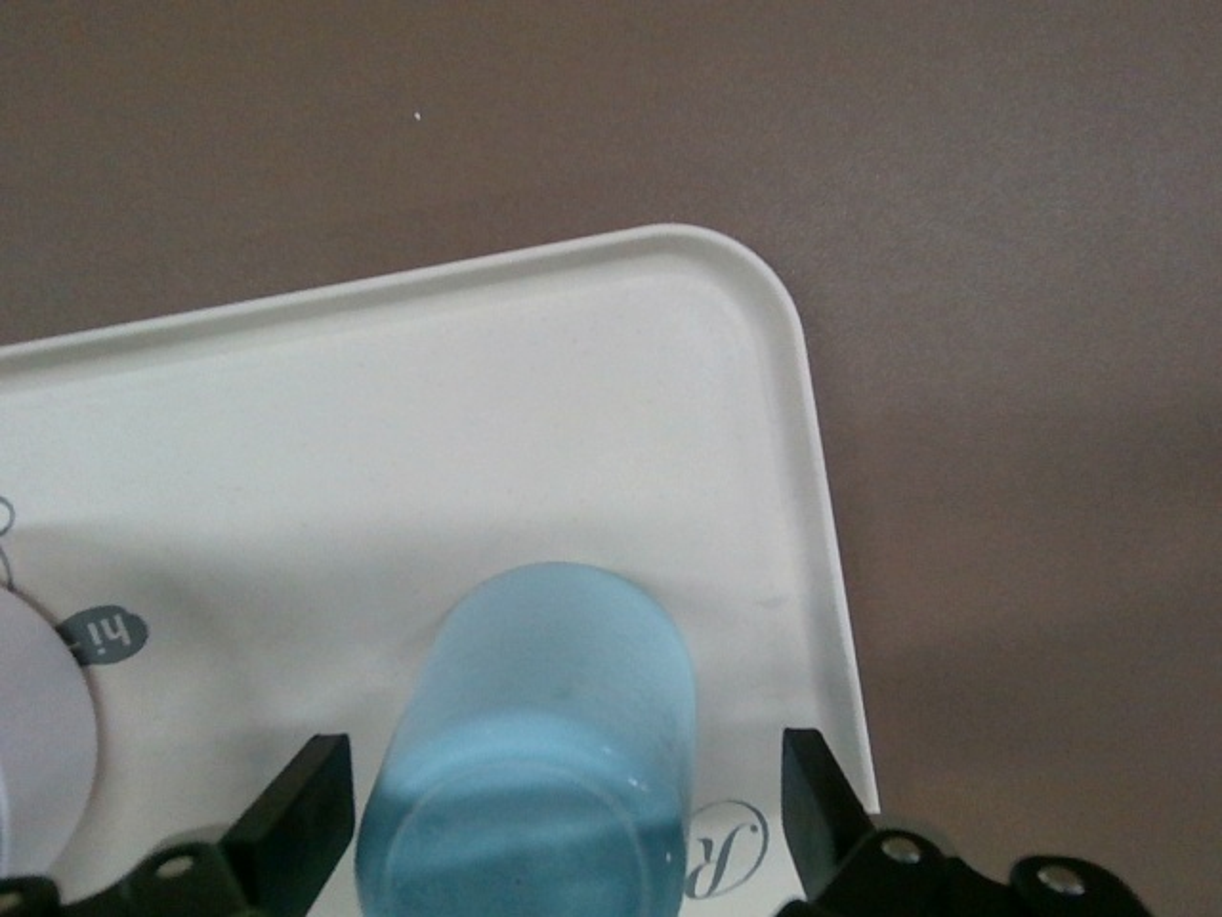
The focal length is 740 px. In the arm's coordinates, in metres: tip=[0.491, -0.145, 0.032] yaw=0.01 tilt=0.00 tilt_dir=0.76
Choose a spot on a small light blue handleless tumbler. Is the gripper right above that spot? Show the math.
Small light blue handleless tumbler: at (531, 791)
Going straight down, the gripper lands at: (570, 746)
Offset right in the picture ≈ -0.003 m
Offset up in the picture ≈ 0.016 m (as if seen from straight overhead; perspective puts the point's pixel below the landing spot)
Picture right, in the arm's axes = (cos(yaw), sin(yaw)) = (cos(0.01), sin(0.01)) = (1.000, 0.010)
Picture up, in the arm's axes = (-sin(yaw), cos(yaw)) = (-0.010, 1.000)
Move = offset right × picture right + offset up × picture up = -0.003 × (1.000, 0.010) + 0.016 × (-0.010, 1.000) = (-0.003, 0.016) m
Goal = tip + move = (0.491, -0.145) + (-0.003, 0.016) = (0.488, -0.129) m
Distance to move = √((-0.003)² + 0.016²) = 0.016 m
Lined up (within 0.02 m)? 0.016 < 0.02, so yes
